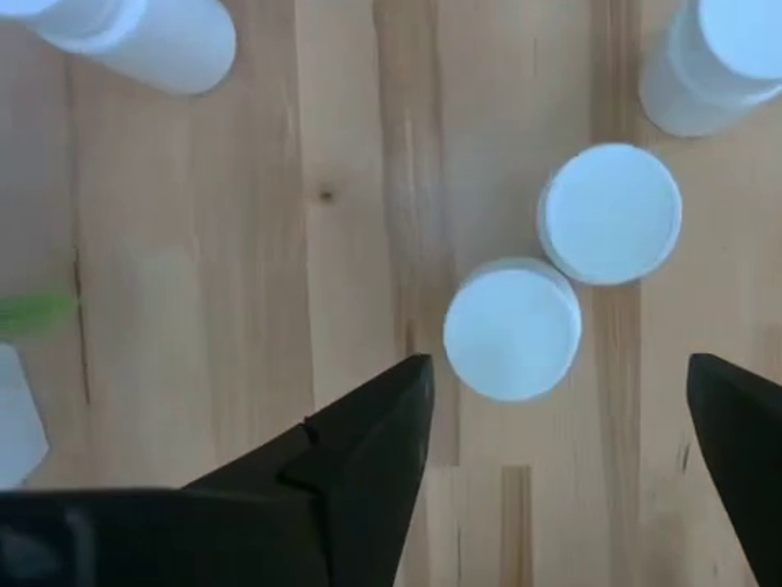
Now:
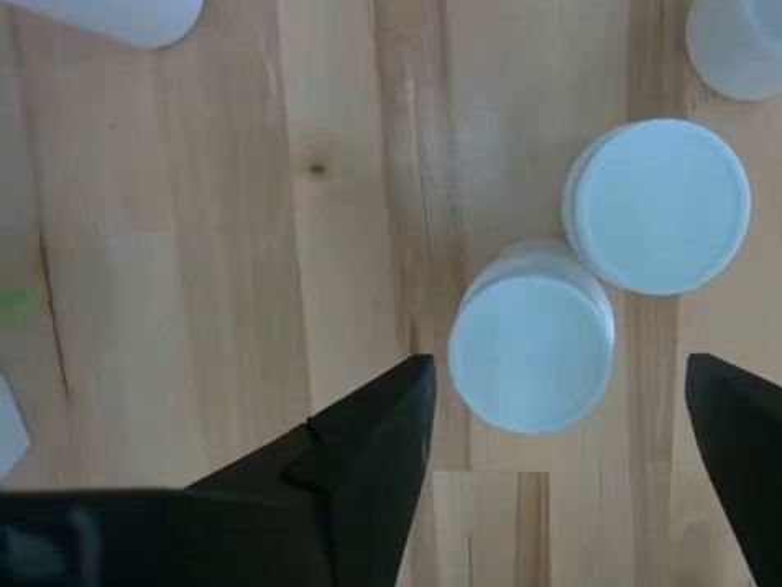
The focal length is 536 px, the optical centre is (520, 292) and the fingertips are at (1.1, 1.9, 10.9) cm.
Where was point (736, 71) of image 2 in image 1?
[676, 112]
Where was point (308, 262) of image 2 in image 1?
[316, 277]
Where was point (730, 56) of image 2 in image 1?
[669, 99]
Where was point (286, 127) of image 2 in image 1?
[301, 161]
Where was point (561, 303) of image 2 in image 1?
[536, 290]
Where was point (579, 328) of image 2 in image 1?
[552, 315]
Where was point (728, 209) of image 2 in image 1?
[664, 212]
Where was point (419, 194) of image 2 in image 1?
[415, 217]
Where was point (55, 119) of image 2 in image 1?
[96, 154]
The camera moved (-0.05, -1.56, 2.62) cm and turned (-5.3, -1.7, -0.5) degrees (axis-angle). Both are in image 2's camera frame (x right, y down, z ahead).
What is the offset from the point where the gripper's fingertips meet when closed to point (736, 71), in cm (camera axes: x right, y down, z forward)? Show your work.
Match in image 1: (676, 112)
Lens distortion: small
With the camera's turn undone = (676, 112) rotated by (5.3, 1.7, 0.5) degrees = (701, 54)
Shift in x = 701 - 736 = -35 px
Pixels from centre = 701 - 520 = 181 px
Depth = (focal length * move right - pixels from centre * move ahead) / shift = (536 * (-0.05) - 181 * 2.62) / (-35) = (-26.8 - 474.22) / (-35) = -501.02 / (-35) = 14.3 cm
Right of the camera = (x - centre x) * depth / focal length = (736 - 520) * 14.3 / 536 = 5.8 cm
Down from the camera = (y - centre y) * depth / focal length = (71 - 292) * 14.3 / 536 = -5.9 cm
From the fingertips = (right, down, depth) - fingertips = (5.8, -5.9, 14.3) - (1.1, 1.9, 10.9) = (4.7, -7.8, 3.4) cm
Between the fingers? no
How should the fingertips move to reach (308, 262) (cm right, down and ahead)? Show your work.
Match in image 1: (316, 277)
Lens distortion: small
With the camera's turn undone = (316, 277) rotated by (5.3, 1.7, 0.5) degrees = (333, 226)
Shift in y = 226 - 262 = -36 px
Pixels from centre = 226 - 292 = -66 px
Depth = (focal length * move down - pixels from centre * move ahead) / shift = (536 * (-1.56) - (-66) * 2.62) / (-36) = (-836.16 - (-172.92)) / (-36) = -663.24 / (-36) = 18.4 cm
Right of the camera = (x - centre x) * depth / focal length = (308 - 520) * 18.4 / 536 = -7.3 cm
Down from the camera = (y - centre y) * depth / focal length = (262 - 292) * 18.4 / 536 = -1.0 cm
From the fingertips = (right, down, depth) - fingertips = (-7.3, -1.0, 18.4) - (1.1, 1.9, 10.9) = (-8.4, -2.9, 7.5) cm
Between the fingers? no
